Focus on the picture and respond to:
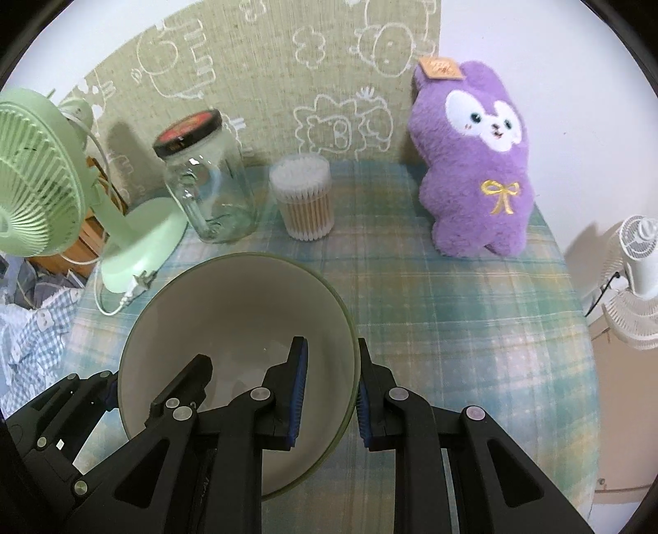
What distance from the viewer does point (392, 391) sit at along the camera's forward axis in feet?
0.256

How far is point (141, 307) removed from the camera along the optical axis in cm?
24.1

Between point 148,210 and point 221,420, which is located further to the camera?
point 148,210

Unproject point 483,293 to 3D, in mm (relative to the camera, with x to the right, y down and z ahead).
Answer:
(149, 11, 210)

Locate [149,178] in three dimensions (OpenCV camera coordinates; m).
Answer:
(-0.311, -0.181, 0.338)

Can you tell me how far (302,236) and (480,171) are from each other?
0.187 meters

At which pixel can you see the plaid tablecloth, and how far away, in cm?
[452,329], 19.7 cm

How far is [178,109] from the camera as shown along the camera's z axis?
0.789 ft

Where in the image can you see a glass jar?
(210, 181)

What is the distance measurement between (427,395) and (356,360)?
0.386ft

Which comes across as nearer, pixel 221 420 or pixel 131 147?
pixel 221 420

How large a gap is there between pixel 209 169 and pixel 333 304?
0.565 feet

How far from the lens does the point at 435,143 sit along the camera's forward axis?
19.5cm

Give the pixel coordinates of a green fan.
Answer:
(37,173)

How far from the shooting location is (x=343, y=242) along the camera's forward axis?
0.845ft

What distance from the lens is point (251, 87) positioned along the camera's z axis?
23.0 centimetres

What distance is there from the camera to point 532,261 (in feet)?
0.727

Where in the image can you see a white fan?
[633,279]

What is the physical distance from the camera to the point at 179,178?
0.187 m

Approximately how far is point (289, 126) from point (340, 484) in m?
0.378

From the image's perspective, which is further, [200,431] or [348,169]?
[348,169]

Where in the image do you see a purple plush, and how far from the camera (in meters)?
[477, 164], 0.176 meters
